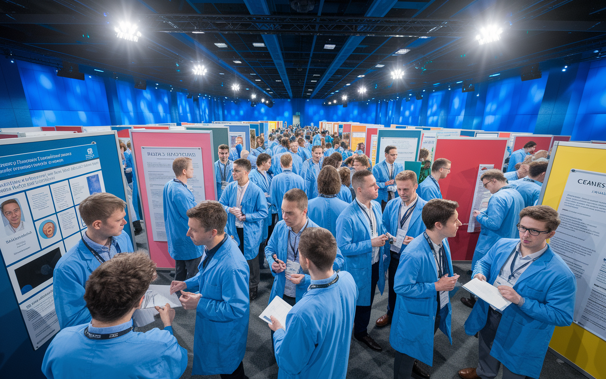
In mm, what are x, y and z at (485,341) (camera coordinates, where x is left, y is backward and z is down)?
(-1767, -2459, 1473)

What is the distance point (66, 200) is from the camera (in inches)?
91.7

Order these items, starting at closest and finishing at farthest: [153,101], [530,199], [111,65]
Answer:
[530,199] → [111,65] → [153,101]

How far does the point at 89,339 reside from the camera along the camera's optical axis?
1153mm

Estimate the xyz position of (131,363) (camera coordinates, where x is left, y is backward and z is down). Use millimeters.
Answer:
(791, -1168, 800)

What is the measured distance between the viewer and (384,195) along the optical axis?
596 cm

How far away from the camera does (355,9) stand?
282 inches

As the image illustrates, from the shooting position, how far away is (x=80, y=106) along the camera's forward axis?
42.1 feet

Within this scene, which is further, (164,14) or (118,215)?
(164,14)

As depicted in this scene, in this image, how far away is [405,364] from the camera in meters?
2.31

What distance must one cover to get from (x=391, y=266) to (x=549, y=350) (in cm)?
186

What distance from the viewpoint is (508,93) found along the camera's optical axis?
41.2 ft

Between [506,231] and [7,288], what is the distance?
5223 millimetres

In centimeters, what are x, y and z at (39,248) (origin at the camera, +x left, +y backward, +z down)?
(218, -209, 48)

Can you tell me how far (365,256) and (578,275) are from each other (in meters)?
1.95

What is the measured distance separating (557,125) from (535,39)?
3840 mm

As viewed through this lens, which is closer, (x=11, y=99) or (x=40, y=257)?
(x=40, y=257)

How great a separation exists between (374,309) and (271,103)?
34.1m

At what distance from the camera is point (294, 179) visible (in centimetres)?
459

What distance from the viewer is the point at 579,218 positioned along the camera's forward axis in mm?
2354

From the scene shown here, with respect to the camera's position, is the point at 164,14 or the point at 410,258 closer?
the point at 410,258

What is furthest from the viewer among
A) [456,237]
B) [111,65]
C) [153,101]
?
[153,101]

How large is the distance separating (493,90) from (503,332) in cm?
1580
